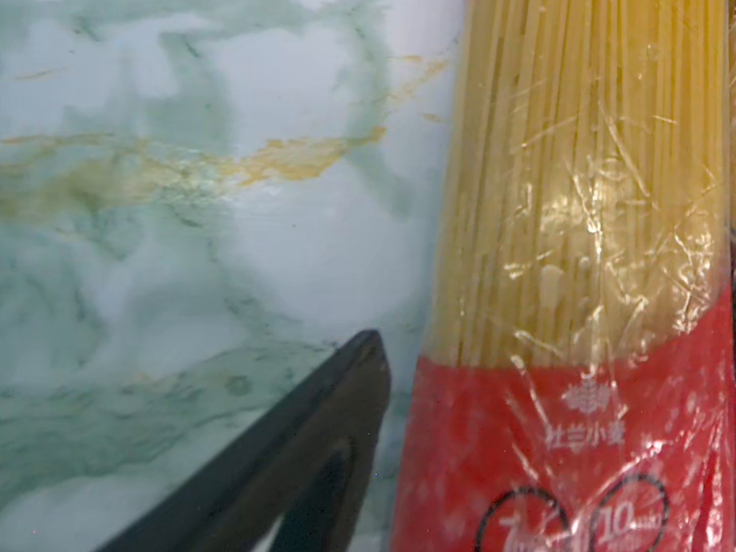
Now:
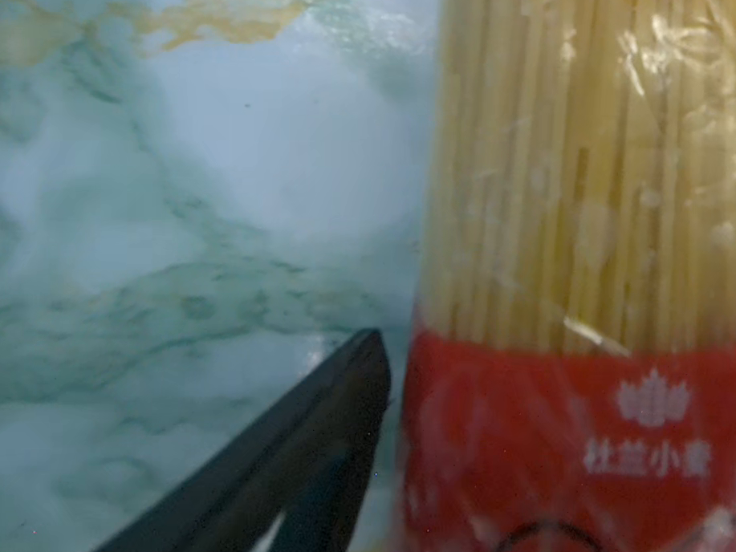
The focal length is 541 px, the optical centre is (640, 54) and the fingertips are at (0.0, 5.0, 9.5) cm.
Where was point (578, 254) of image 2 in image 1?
[542, 300]
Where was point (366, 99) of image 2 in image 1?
[379, 217]
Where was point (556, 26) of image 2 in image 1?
[530, 160]
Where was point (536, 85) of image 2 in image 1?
[517, 196]
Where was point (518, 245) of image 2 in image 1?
[505, 296]
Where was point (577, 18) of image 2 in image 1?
[542, 155]
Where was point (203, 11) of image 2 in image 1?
[270, 159]
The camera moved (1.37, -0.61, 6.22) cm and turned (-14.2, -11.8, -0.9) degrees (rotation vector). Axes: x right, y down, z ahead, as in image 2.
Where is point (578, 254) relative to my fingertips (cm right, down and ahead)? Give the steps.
In image 1: (542, 300)
Lens distortion: small, but non-square pixels can throw off triangulation
Depth ~ 7.6 cm
Right of the camera ~ -0.9 cm
Down from the camera ~ 2.6 cm
Offset = (right, down, depth) - fingertips = (-0.9, 2.6, 7.6) - (0.0, 5.0, 9.5) = (-0.9, -2.4, -1.9) cm
Between the fingers? no
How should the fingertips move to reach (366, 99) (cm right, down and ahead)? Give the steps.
In image 1: (379, 217)
Lens distortion: small
Corrected for the turn = (379, 217) rotated by (14.2, 11.8, 0.9) degrees = (512, 69)
Disparity in x = 512 - 366 = 146 px
Pixels from centre = 512 - 640 = -128 px
Depth = (focal length * move right - pixels from centre * move ahead) / disparity = (541 * 1.37 - (-128) * 6.22) / 146 = (741.17 - (-796.16)) / 146 = 1537.33 / 146 = 10.5 cm
Right of the camera = (x - centre x) * depth / focal length = (366 - 640) * 10.5 / 541 = -5.3 cm
Down from the camera = (y - centre y) * depth / focal length = (99 - 54) * 10.5 / 541 = 0.9 cm
Offset = (right, down, depth) - fingertips = (-5.3, 0.9, 10.5) - (0.0, 5.0, 9.5) = (-5.3, -4.1, 1.0) cm
Between the fingers? no
